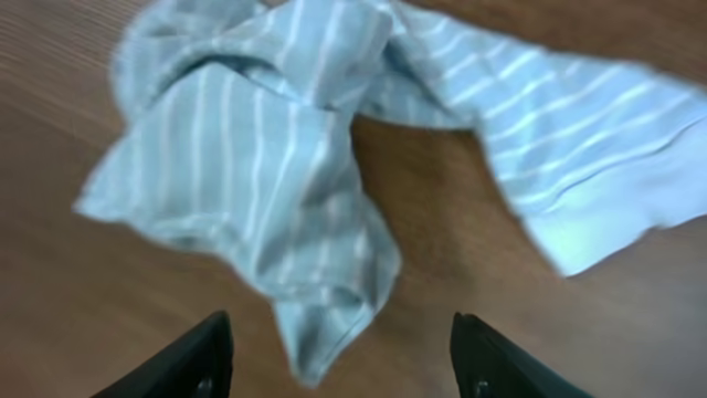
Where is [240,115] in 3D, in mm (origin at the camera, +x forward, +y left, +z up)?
(100, 31, 23)

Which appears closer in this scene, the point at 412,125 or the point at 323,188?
the point at 323,188

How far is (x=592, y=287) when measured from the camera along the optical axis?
0.146 meters

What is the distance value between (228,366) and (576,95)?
0.134 meters

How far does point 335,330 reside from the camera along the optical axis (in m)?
0.108

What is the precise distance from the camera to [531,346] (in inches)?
6.06

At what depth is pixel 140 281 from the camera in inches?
7.45

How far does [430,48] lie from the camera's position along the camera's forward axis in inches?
4.91

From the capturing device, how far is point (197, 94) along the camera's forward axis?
10.3cm

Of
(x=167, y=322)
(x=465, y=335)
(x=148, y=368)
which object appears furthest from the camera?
(x=167, y=322)

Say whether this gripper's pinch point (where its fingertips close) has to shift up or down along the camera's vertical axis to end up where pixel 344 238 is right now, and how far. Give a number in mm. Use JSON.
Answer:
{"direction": "up", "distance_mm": 23}

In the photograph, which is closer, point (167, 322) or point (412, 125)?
point (412, 125)

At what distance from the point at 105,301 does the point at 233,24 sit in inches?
6.39

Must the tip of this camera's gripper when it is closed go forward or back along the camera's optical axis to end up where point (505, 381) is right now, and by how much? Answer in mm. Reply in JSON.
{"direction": "back", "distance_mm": 29}

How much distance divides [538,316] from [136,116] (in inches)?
6.78

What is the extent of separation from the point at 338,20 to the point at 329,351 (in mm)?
94

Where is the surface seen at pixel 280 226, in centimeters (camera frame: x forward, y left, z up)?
(9.9, 1.9, -0.8)

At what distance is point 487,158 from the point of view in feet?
0.485

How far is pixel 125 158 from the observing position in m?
0.110

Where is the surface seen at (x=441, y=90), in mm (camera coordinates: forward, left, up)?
(124, -32, 37)

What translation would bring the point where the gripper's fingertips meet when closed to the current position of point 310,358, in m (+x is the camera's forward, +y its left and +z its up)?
(0.018, 0.012, -0.016)

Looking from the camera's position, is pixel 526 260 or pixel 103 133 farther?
pixel 103 133

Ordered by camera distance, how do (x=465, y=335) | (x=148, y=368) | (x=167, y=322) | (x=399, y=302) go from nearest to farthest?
(x=148, y=368) → (x=465, y=335) → (x=399, y=302) → (x=167, y=322)

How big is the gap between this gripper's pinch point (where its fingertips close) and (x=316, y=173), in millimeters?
42

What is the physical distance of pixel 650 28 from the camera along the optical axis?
5.15 inches

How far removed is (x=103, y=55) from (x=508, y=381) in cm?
21.6

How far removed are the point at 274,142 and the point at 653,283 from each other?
15.6 centimetres
